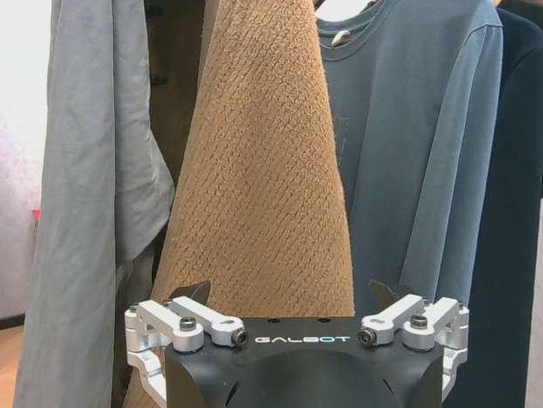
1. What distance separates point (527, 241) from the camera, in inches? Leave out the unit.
17.7
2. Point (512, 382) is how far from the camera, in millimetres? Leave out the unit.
493
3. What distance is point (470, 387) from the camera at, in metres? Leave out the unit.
0.520
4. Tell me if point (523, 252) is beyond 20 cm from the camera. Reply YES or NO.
YES.
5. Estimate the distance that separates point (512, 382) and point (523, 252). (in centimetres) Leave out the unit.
20.3
